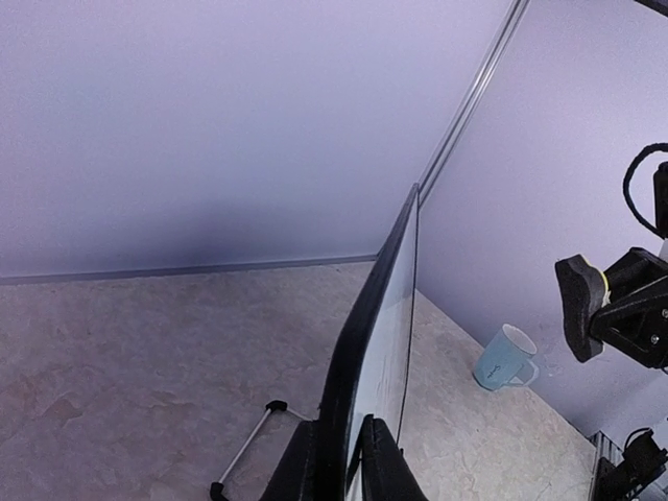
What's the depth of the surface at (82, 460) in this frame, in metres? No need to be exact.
0.23 m.
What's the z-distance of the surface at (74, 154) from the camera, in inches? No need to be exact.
14 in.
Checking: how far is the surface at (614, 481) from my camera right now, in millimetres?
435 mm.
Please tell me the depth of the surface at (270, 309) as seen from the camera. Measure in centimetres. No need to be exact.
56 cm.
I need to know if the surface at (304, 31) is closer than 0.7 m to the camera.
Yes.
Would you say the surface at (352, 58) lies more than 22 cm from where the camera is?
Yes.
